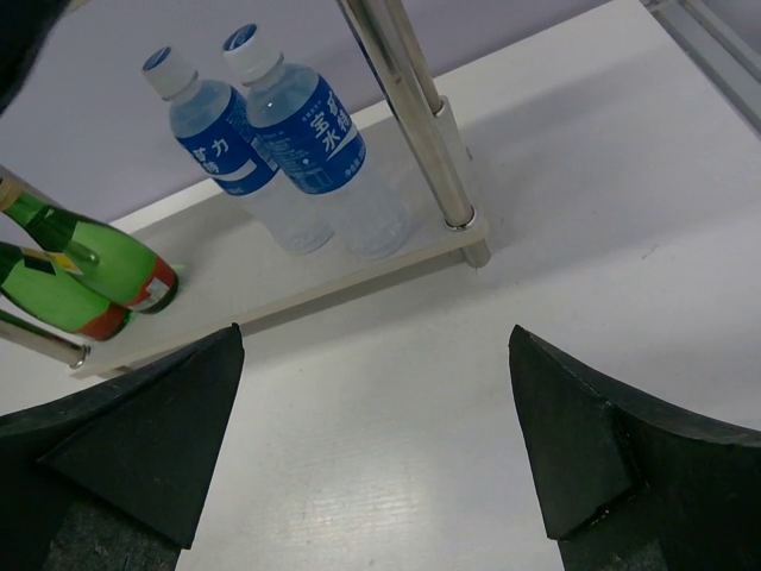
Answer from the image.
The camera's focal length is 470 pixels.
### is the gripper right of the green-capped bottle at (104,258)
Yes.

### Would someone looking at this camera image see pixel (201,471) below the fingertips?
Yes.

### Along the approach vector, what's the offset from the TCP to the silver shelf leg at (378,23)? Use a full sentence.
Along the tool axis, the silver shelf leg at (378,23) sits beyond the tool tip by 19.6 cm.

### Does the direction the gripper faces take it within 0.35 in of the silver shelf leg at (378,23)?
No.

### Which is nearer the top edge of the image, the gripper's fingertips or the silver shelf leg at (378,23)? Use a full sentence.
The silver shelf leg at (378,23) is nearer the top of the image than the gripper's fingertips.

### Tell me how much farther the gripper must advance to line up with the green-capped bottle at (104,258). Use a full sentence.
The approach-axis offset between the TCP and the green-capped bottle at (104,258) is 22.2 cm.

